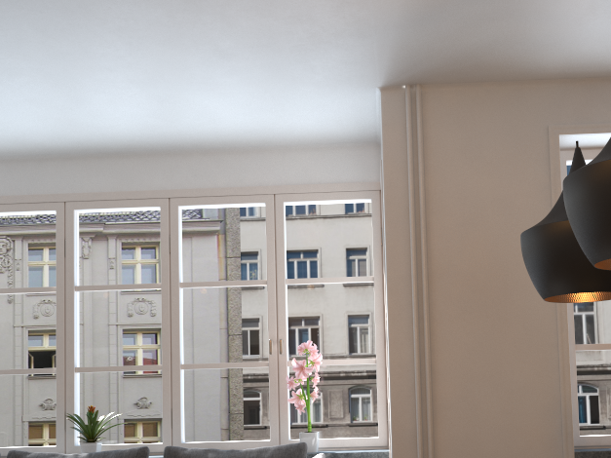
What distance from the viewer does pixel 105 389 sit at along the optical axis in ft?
199

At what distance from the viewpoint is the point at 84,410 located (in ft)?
199

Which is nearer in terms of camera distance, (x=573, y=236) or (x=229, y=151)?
(x=573, y=236)

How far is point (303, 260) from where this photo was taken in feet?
201

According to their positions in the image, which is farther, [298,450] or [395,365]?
[298,450]

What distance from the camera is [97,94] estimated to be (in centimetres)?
483

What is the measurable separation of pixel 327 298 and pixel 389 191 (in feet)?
183

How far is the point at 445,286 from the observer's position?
4.53 m

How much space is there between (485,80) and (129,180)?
244cm

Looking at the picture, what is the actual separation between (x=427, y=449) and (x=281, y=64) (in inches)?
82.5

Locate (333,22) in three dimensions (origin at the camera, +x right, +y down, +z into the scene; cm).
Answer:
(13, -91, 402)

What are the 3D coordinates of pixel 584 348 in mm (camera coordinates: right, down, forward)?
(1534, 650, 4636)

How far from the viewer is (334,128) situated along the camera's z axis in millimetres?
5416

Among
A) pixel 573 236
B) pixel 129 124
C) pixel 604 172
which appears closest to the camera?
pixel 604 172

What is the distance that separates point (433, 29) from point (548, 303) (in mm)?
1510

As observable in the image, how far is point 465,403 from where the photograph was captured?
439 cm

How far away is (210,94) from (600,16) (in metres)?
2.05

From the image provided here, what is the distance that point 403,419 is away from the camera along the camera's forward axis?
173 inches

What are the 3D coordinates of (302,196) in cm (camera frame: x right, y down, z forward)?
(-2, -21, 568)

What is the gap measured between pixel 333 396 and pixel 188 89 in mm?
55167

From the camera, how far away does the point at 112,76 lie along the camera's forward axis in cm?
460

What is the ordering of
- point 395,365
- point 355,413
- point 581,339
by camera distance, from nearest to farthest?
point 395,365 → point 581,339 → point 355,413

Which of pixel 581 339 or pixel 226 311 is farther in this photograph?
pixel 226 311
